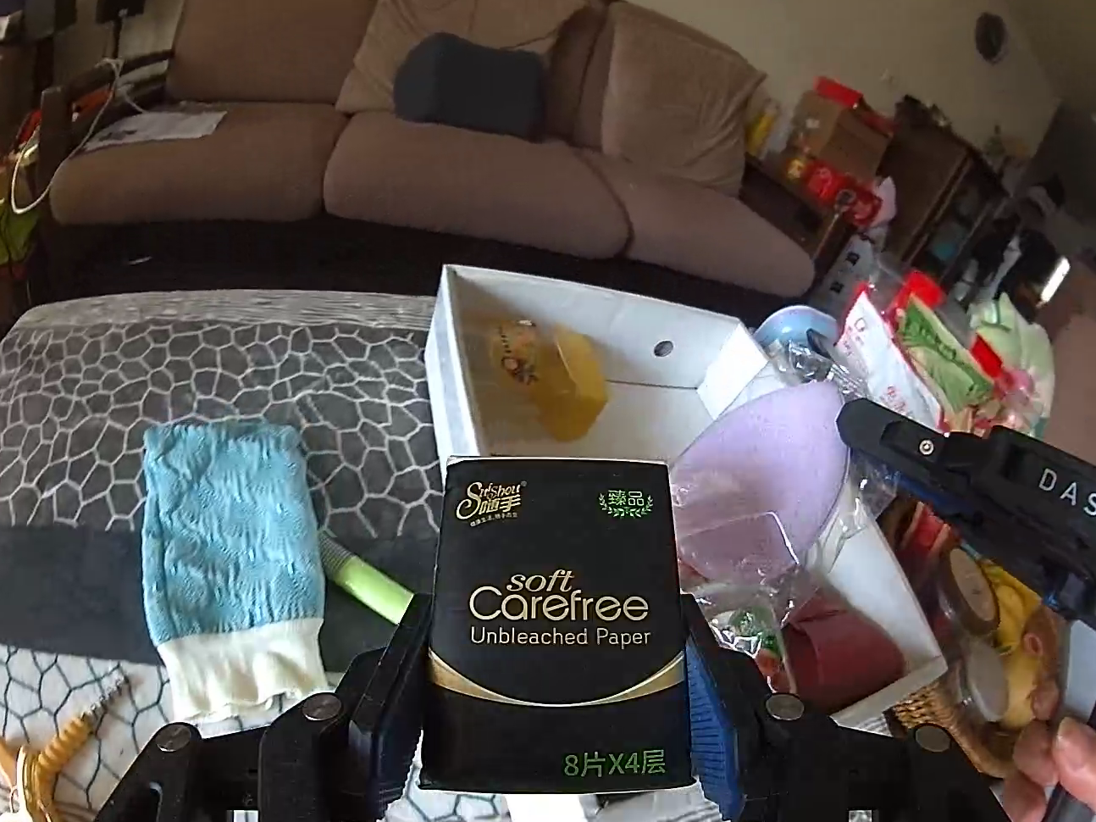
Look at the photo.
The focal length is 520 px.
Of the two, the white cardboard box at (661, 399) and the black tissue pack at (557, 686), the one nearest the camera is the black tissue pack.
The straight-line distance between the black tissue pack at (557, 686) and the white cardboard box at (661, 399) is 0.47 m.
The black tissue pack at (557, 686) measures 0.05 m across.
